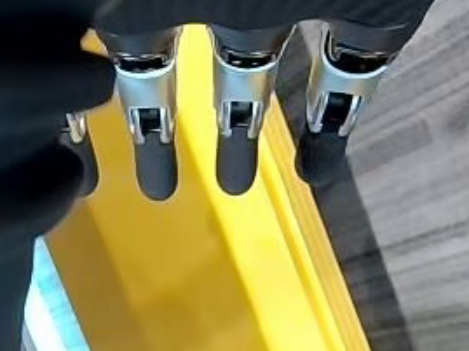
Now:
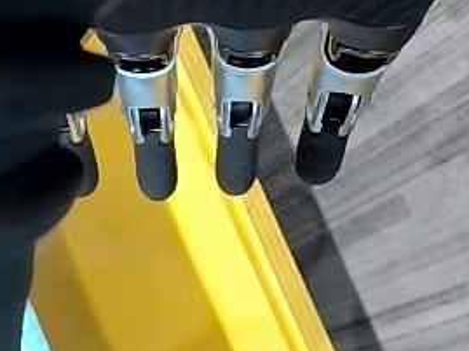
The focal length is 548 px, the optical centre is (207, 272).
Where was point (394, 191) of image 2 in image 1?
[417, 115]
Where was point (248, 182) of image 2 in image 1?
on the gripper
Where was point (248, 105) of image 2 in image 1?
on the gripper
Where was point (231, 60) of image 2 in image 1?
on the gripper
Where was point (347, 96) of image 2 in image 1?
on the gripper
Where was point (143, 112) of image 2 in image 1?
on the gripper
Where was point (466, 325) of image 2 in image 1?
out of view
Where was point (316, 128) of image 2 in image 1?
on the gripper
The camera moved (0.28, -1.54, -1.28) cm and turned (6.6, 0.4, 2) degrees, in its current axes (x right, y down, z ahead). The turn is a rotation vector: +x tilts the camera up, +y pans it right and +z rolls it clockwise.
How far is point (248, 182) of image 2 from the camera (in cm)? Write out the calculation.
Match in image 1: it moves with the camera, so can't triangulate
Estimated depth ≈ 19.6 cm
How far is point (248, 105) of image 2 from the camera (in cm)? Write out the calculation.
Match in image 1: it moves with the camera, so can't triangulate
Estimated depth ≈ 16.1 cm
